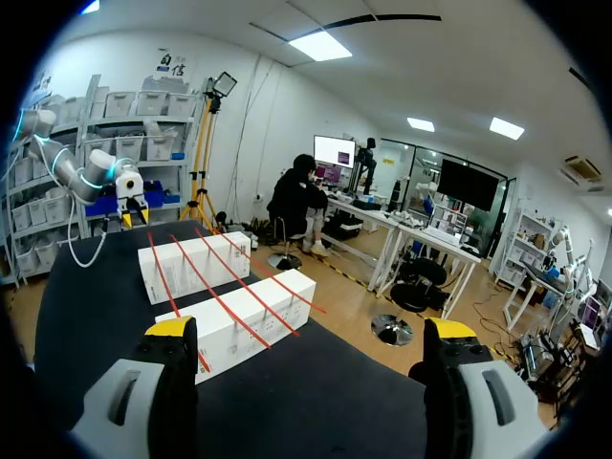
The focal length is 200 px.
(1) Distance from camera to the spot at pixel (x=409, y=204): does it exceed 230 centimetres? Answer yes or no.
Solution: yes
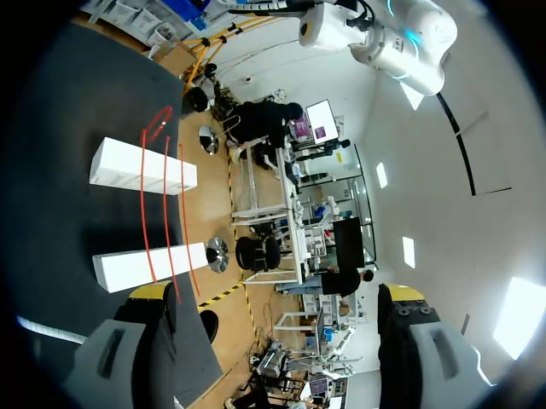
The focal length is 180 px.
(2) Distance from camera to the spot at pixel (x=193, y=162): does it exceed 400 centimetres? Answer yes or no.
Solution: no
